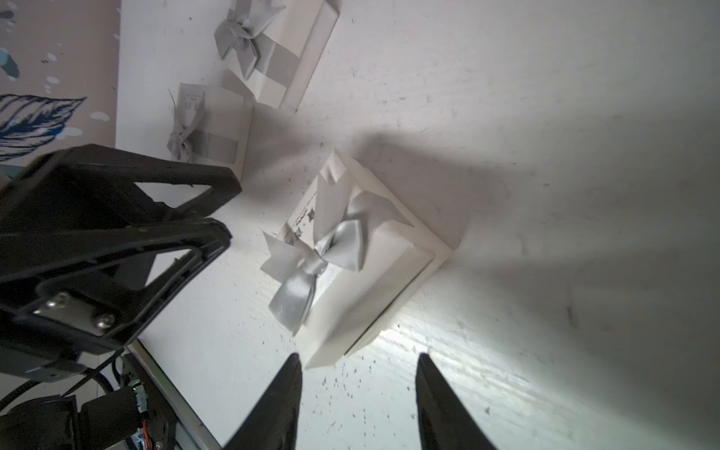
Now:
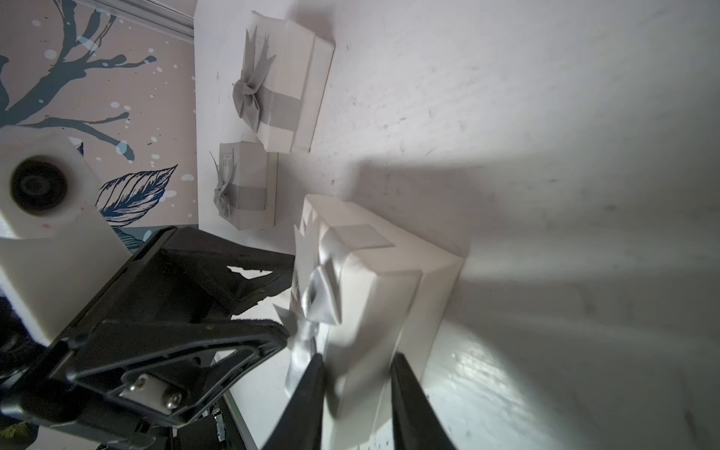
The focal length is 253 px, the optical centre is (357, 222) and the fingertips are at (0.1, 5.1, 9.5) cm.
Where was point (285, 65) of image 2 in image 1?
[291, 19]
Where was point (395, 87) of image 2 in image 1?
[398, 70]
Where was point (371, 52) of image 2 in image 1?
[377, 32]
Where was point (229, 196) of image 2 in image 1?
[193, 143]
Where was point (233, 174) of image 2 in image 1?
[202, 120]
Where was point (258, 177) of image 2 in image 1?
[231, 128]
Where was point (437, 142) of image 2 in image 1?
[431, 123]
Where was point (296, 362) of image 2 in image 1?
[292, 289]
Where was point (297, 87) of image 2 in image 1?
[298, 45]
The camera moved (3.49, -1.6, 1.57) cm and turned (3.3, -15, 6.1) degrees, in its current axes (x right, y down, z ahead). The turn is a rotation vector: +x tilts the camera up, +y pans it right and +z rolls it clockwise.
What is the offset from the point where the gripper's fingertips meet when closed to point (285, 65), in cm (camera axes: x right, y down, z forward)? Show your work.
In image 1: (291, 19)
Lens distortion: small
With the camera's turn undone = (291, 19) rotated by (-3.3, 15, -6.1) degrees = (341, 54)
Shift in x = 341 - 285 = 56 px
Pixels from centre = 341 - 357 = -16 px
Depth = (focal length * move right - pixels from centre * move ahead) / shift = (253 * 3.49 - (-16) * 1.57) / 56 = (882.97 - (-25.12)) / 56 = 908.09 / 56 = 16.2 cm
Right of the camera: about -4.7 cm
Down from the camera: about -9.4 cm
Offset = (right, down, depth) - fingertips = (-4.7, -9.4, 16.2) - (0.1, 5.1, 9.5) = (-4.8, -14.5, 6.7) cm
Between the fingers? no
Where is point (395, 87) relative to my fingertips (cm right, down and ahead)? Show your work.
In image 1: (398, 70)
Lens distortion: small
With the camera's turn undone = (398, 70) rotated by (-3.3, 15, -6.1) degrees = (451, 72)
Shift in x = 451 - 395 = 56 px
Pixels from centre = 451 - 357 = 94 px
Depth = (focal length * move right - pixels from centre * move ahead) / shift = (253 * 3.49 - 94 * 1.57) / 56 = (882.97 - 147.58) / 56 = 735.39 / 56 = 13.1 cm
Right of the camera: about 2.0 cm
Down from the camera: about -6.5 cm
Offset = (right, down, depth) - fingertips = (2.0, -6.5, 13.1) - (0.1, 5.1, 9.5) = (1.9, -11.6, 3.6) cm
Between the fingers? no
